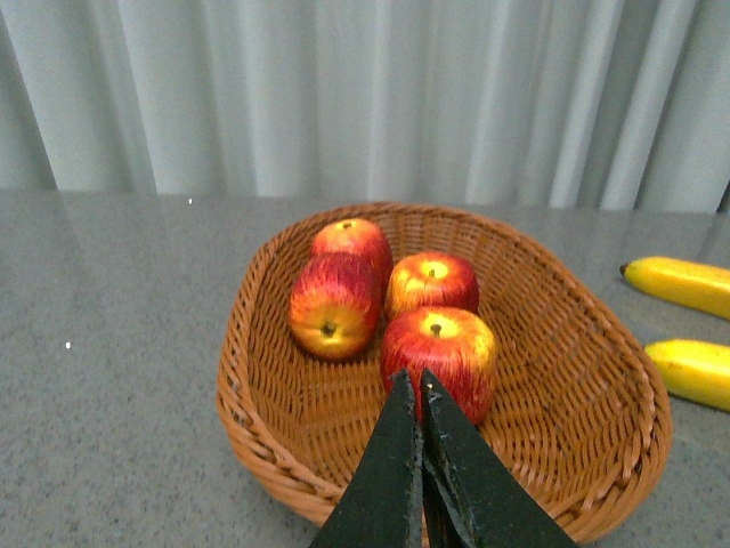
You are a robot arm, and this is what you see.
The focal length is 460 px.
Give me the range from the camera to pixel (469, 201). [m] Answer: 0.665 m
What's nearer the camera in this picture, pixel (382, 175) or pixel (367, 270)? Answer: pixel (367, 270)
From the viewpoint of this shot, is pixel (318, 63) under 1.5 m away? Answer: yes
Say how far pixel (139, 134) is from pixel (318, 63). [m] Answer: 0.283 m
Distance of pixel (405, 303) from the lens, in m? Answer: 0.311 m
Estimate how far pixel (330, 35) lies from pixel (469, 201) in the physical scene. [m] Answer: 0.294 m
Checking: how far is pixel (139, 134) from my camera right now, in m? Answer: 0.662 m
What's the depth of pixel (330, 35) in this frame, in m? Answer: 0.593 m
